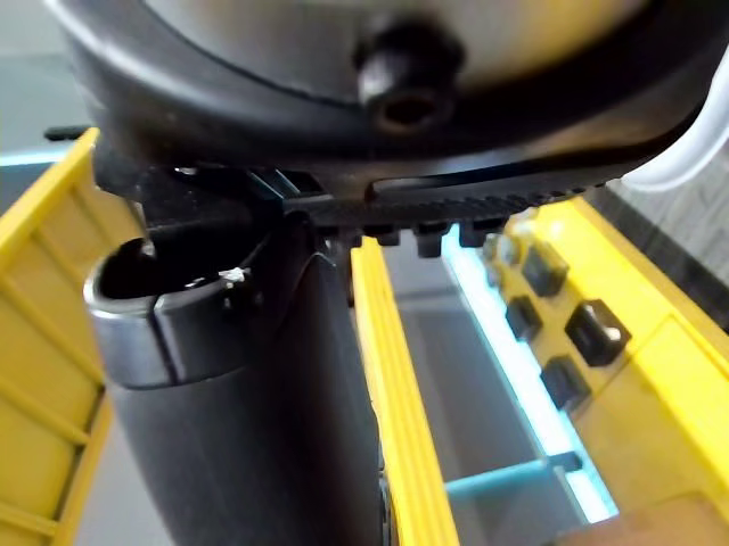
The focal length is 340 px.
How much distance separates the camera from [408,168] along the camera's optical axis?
6.0 cm

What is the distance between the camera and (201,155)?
0.189 ft

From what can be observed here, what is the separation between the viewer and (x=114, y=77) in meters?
0.049

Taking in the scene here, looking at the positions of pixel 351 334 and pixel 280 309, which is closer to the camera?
pixel 280 309

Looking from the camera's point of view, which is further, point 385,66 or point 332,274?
point 332,274

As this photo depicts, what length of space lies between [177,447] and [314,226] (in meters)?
0.050

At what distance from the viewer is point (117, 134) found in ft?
0.192

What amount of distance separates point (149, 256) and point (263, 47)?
0.048 meters

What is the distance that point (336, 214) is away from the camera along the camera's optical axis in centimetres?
7.9

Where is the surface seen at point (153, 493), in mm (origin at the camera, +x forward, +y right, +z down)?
(67, -43, 42)

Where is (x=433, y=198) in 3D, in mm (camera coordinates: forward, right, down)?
(74, 13, -17)

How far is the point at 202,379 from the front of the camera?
0.056 meters

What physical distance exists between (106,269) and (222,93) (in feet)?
0.146

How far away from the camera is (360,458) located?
0.261 ft

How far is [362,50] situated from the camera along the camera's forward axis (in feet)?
0.150

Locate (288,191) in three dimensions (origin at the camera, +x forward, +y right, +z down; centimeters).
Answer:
(7.4, -1.8, -1.8)

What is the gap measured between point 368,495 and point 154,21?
0.324ft

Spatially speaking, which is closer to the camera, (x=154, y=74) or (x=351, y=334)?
(x=154, y=74)

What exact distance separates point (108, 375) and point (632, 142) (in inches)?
4.02

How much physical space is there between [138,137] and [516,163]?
0.213ft

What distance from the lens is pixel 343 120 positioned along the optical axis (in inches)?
2.06
